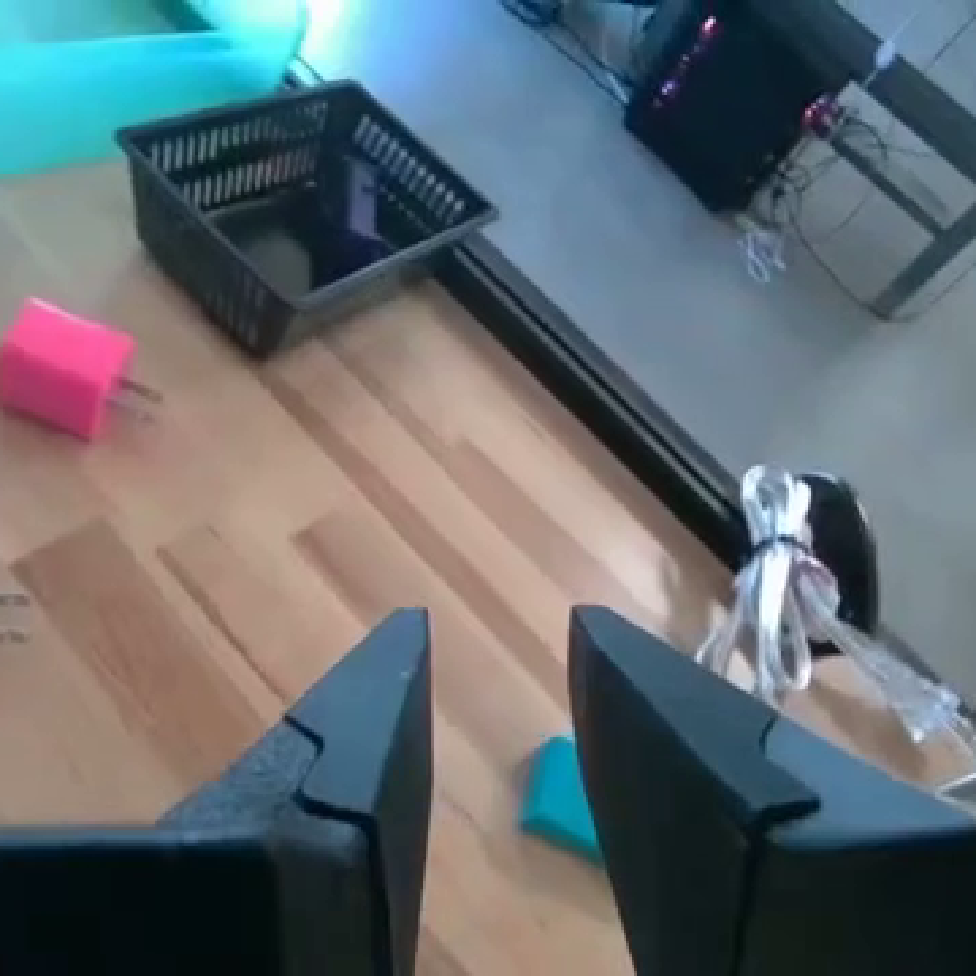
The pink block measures 0.040 metres across.
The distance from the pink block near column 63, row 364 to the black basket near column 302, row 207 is 0.196 metres.
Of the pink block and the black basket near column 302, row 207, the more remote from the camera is the black basket.
